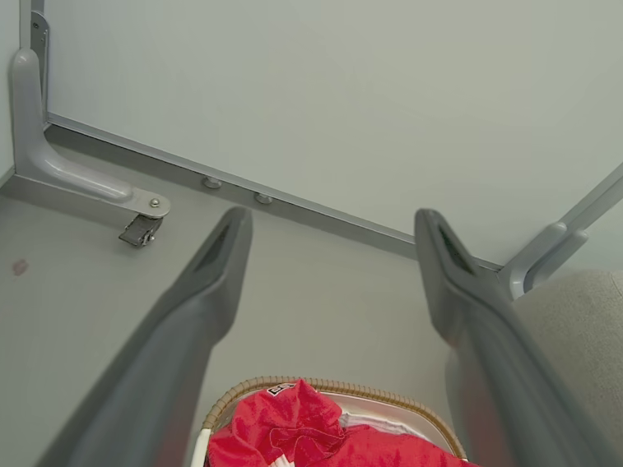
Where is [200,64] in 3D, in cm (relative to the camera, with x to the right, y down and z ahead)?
(-16.3, -25.1, 57.5)

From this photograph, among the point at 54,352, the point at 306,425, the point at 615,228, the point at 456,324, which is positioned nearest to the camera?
the point at 456,324

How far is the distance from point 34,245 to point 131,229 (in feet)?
0.432

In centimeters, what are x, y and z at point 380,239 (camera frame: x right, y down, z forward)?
(15.8, 1.2, 90.1)

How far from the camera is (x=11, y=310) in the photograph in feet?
1.674

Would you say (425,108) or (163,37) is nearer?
(163,37)

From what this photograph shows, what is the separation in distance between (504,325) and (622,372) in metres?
0.514

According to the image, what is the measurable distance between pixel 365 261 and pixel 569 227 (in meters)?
0.429

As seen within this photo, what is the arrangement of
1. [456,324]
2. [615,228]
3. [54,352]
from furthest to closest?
[615,228]
[54,352]
[456,324]

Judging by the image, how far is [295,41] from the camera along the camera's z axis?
0.551 metres

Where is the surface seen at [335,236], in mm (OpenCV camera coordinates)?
(53, 4, 851)

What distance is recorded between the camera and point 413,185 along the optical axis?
738mm

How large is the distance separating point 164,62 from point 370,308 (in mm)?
545

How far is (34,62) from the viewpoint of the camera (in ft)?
1.483

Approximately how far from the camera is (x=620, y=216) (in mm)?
788

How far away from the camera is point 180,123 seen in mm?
646

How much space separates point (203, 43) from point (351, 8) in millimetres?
214

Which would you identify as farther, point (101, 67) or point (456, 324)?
point (101, 67)

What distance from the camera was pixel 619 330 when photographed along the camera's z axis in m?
0.474

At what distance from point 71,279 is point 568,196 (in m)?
0.865

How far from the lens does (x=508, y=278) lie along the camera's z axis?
88.3cm

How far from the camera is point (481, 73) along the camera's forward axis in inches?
22.94

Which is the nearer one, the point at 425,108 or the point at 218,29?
the point at 218,29
